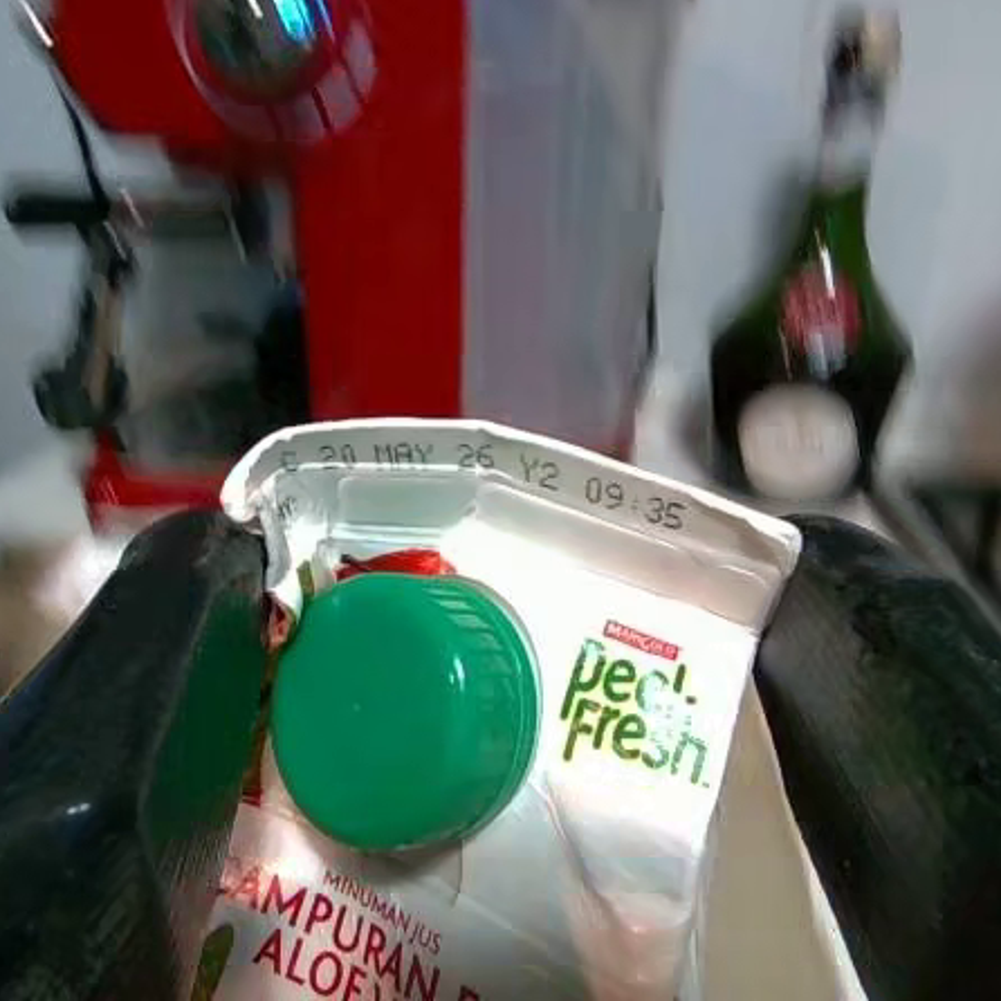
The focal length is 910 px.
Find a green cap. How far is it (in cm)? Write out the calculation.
Pixel: (400, 710)
Endpoints: (403, 573), (403, 851)
Apparent size = 851 - 573 = 278 px
Real size ≈ 2.5 cm
Depth = focal length × real size / apparent size = 910 × 2.5 / 278 = 8.2 cm
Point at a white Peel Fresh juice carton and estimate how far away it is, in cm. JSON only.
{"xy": [631, 710], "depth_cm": 9.0}
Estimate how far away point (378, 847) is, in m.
0.082
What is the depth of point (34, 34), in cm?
34.3
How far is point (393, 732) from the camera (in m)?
0.082
